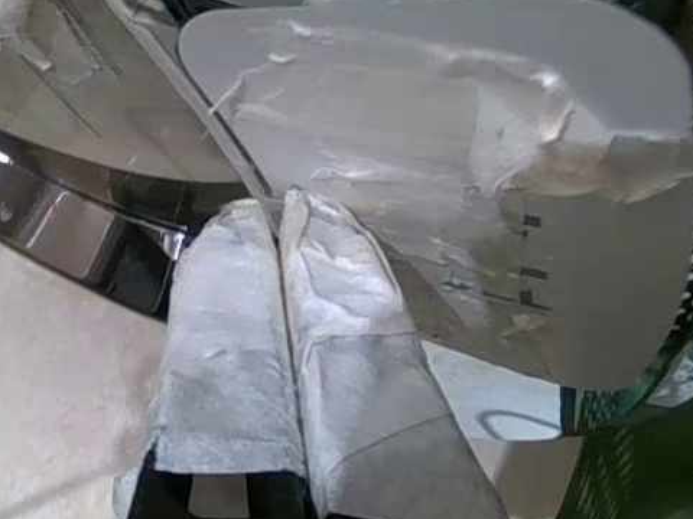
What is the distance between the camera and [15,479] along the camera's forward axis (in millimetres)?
754

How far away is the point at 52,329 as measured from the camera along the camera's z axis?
2.606 ft

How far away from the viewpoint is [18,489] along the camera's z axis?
29.55 inches

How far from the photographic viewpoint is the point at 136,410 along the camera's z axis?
77.2 cm

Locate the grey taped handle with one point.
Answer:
[469,175]

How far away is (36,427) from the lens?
0.766 meters

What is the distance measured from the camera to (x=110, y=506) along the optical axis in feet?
2.397
